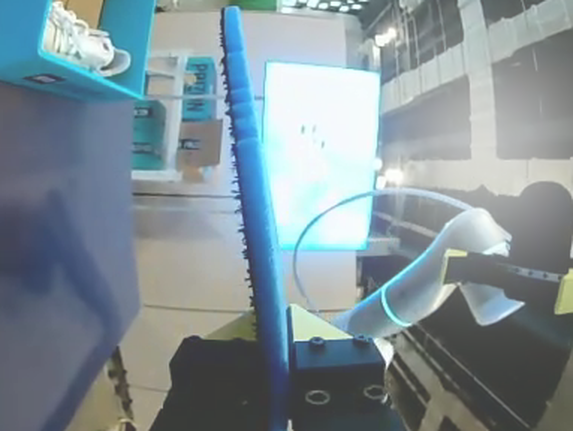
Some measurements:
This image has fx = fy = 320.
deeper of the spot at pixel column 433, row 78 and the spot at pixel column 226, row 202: spot at pixel column 433, row 78
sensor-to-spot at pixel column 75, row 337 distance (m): 0.54
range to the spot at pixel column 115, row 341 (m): 0.75
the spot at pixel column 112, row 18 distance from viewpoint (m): 0.52
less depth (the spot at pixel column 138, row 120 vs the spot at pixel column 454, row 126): spot at pixel column 138, row 120
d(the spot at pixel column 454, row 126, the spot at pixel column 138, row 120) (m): 4.92
